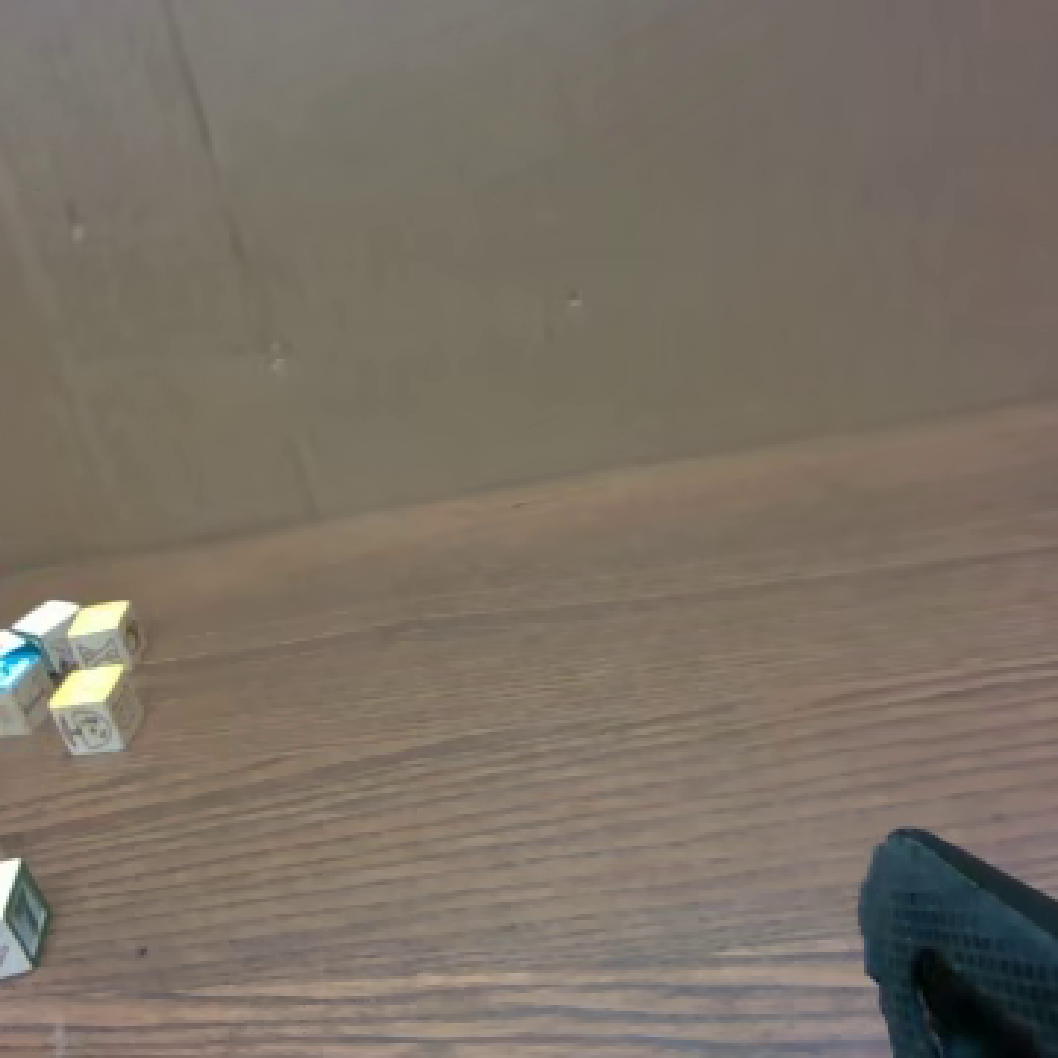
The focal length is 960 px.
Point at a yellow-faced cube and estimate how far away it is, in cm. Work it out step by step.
Pixel: (95, 703)
Opposite edges: (79, 670), (114, 751)
Size in pixels = √((114 − 79)² + (751 − 670)²) = 88 px
Real size ≈ 4.3 cm
Depth = focal length × real size ÷ size in pixels = 960 × 4.3 ÷ 88 = 46.9 cm
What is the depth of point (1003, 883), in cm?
7.8
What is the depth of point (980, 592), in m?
0.419
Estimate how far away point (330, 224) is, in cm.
57.7
